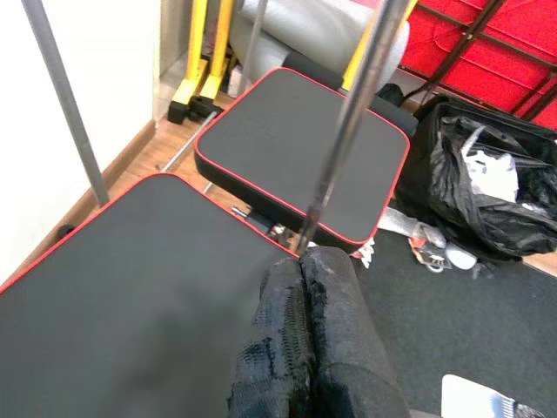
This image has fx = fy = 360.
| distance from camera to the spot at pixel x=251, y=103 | 558 mm. |
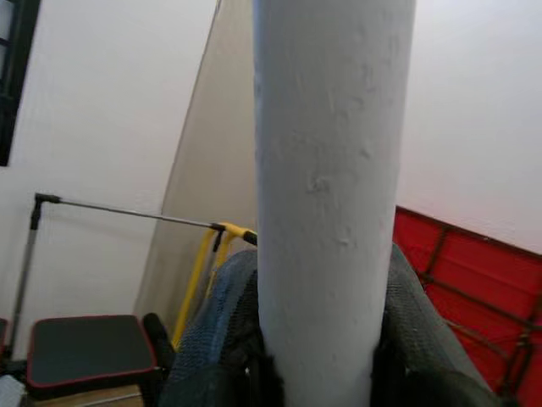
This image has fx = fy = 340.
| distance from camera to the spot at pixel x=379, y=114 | 57 mm. |
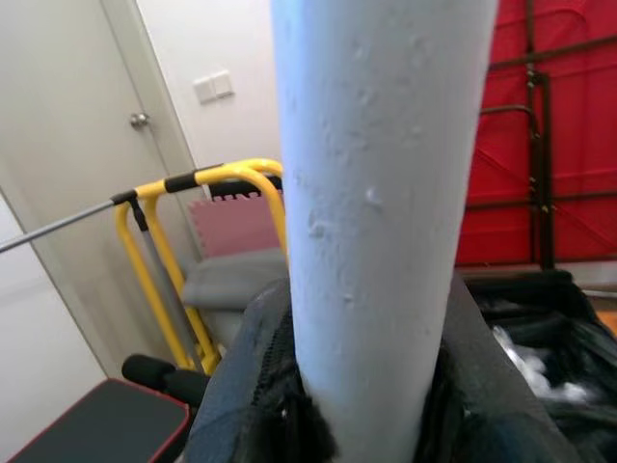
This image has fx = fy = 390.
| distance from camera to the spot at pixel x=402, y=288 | 58 mm. |
